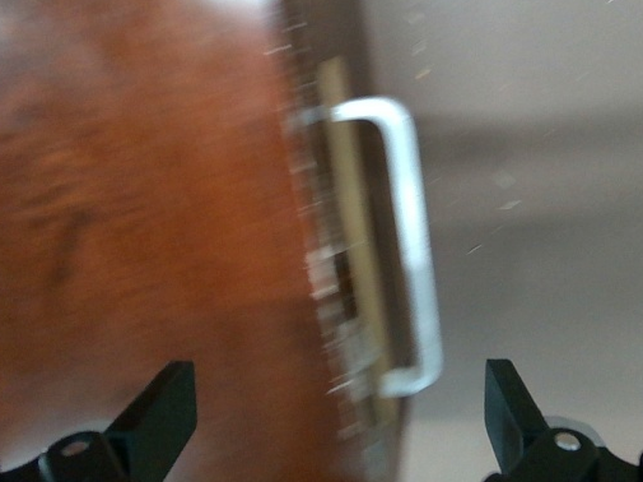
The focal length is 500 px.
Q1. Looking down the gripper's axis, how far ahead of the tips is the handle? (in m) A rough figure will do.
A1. 0.07

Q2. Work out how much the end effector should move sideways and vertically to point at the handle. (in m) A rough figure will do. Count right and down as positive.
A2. 0.02, -0.09

